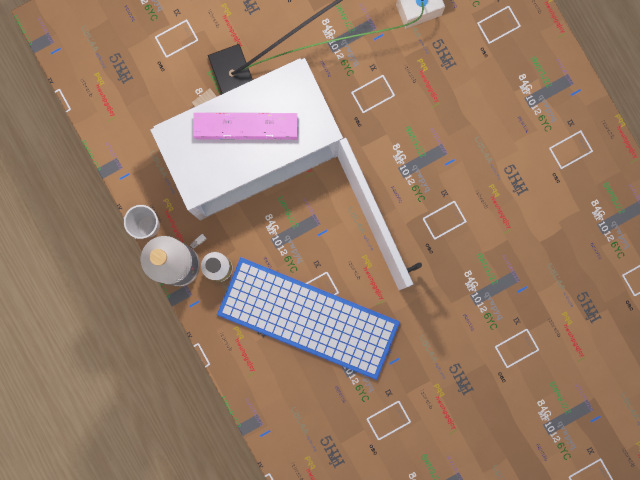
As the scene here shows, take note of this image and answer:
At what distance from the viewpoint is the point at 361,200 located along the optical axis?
2288 millimetres

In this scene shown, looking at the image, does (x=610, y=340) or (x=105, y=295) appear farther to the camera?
(x=105, y=295)

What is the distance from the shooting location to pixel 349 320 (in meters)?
2.352

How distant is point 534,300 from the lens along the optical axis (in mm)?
2372

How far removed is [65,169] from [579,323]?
1424 mm

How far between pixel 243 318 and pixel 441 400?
1.457ft

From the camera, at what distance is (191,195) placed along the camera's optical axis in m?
2.164

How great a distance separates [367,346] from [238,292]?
0.289m

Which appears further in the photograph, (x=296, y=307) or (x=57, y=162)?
(x=57, y=162)

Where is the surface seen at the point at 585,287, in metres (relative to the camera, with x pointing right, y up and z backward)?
(0.554, -0.099, -2.374)

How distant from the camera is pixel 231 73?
7.707 feet

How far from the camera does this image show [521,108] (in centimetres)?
240.1

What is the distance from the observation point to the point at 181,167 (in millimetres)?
2168

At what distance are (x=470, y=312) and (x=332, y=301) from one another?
0.949 ft

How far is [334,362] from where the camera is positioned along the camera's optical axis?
2350 mm

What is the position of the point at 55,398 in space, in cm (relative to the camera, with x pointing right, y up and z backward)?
(-69.2, -41.5, -297.4)

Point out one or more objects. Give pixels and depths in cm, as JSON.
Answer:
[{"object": "bottle", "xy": [170, 261], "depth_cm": 209.9}, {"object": "box", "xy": [245, 126], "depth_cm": 213.8}]
